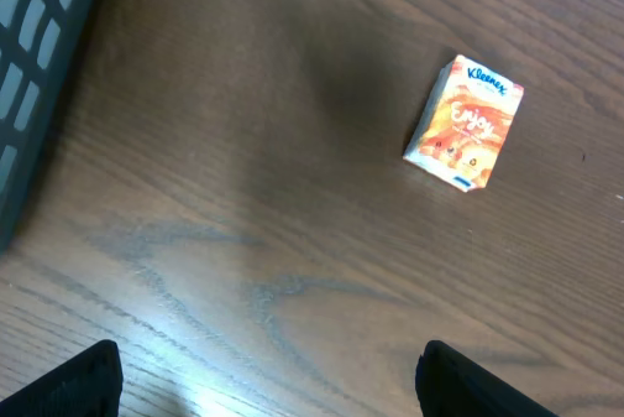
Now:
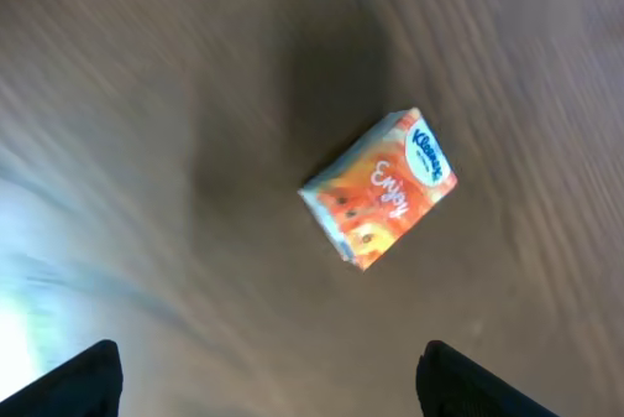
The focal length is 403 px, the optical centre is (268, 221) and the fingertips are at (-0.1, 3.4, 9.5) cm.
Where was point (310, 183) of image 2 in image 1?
[409, 147]
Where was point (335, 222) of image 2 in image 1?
[441, 163]
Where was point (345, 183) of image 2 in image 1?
[434, 131]
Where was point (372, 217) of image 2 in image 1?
[468, 145]
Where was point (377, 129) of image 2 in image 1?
[438, 84]
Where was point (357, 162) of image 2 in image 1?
[436, 112]
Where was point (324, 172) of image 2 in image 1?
[415, 133]
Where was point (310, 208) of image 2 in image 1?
[418, 164]
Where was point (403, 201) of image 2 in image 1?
[486, 122]
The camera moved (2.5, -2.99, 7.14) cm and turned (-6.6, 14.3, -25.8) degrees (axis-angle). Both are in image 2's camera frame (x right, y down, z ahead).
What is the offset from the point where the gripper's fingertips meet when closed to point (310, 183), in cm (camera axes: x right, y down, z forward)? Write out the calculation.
Match in image 1: (409, 147)
Lens distortion: small
With the camera's turn undone = (409, 147) rotated by (6.6, -14.3, 25.8) degrees = (335, 150)
Parallax in y = 150 - 183 = -33 px
Pixels from centre = 150 - 221 = -71 px
Depth = (focal length * move down - pixels from centre * move ahead) / parallax = (403 * (-2.99) - (-71) * 7.14) / (-33) = (-1204.97 - (-506.94)) / (-33) = -698.03 / (-33) = 21.2 cm
Right of the camera = (x - centre x) * depth / focal length = (310 - 268) * 21.2 / 403 = 2.2 cm
Down from the camera = (y - centre y) * depth / focal length = (183 - 221) * 21.2 / 403 = -2.0 cm
From the fingertips = (right, down, depth) - fingertips = (2.2, -2.0, 21.2) - (-0.1, 3.4, 9.5) = (2.3, -5.4, 11.7) cm
Is that point where the fingertips would close? no
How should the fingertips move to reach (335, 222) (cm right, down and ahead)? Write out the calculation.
Match in image 1: (441, 163)
Lens distortion: small
With the camera's turn undone = (441, 163) rotated by (6.6, -14.3, 25.8) degrees = (353, 178)
Parallax in y = 178 - 222 = -44 px
Pixels from centre = 178 - 221 = -43 px
Depth = (focal length * move down - pixels from centre * move ahead) / parallax = (403 * (-2.99) - (-43) * 7.14) / (-44) = (-1204.97 - (-307.02)) / (-44) = -897.95 / (-44) = 20.4 cm
Right of the camera = (x - centre x) * depth / focal length = (335 - 268) * 20.4 / 403 = 3.4 cm
Down from the camera = (y - centre y) * depth / focal length = (222 - 221) * 20.4 / 403 = 0.1 cm
From the fingertips = (right, down, depth) - fingertips = (3.4, 0.1, 20.4) - (-0.1, 3.4, 9.5) = (3.5, -3.3, 10.9) cm
Is that point where the fingertips would close? no
